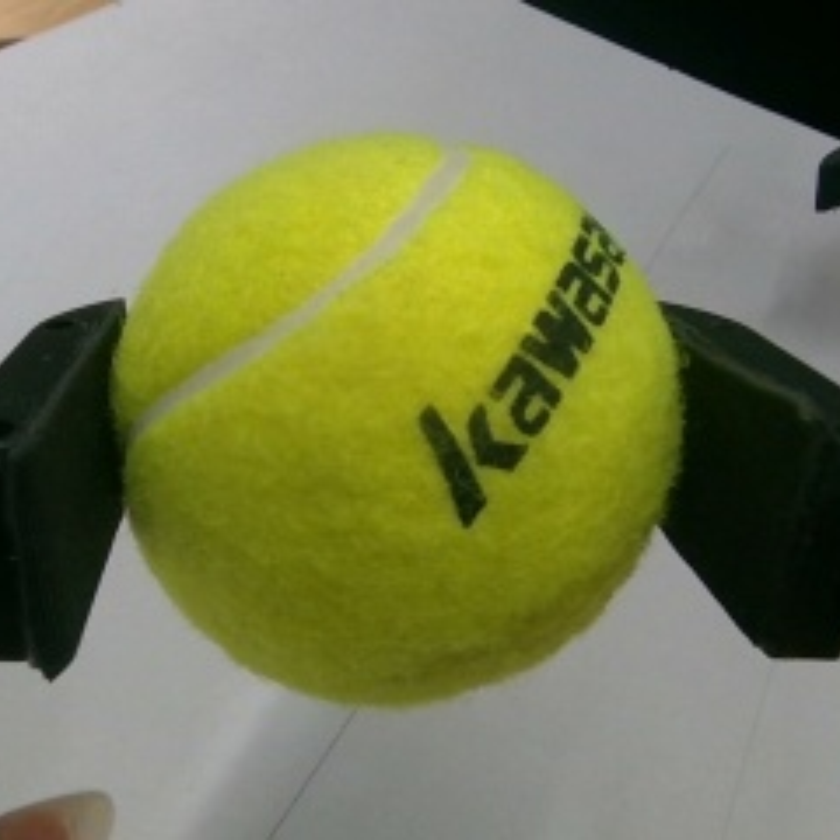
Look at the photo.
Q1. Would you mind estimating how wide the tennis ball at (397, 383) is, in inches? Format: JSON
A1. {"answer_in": 2.6}

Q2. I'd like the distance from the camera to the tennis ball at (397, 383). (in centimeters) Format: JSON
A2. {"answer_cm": 7.4}

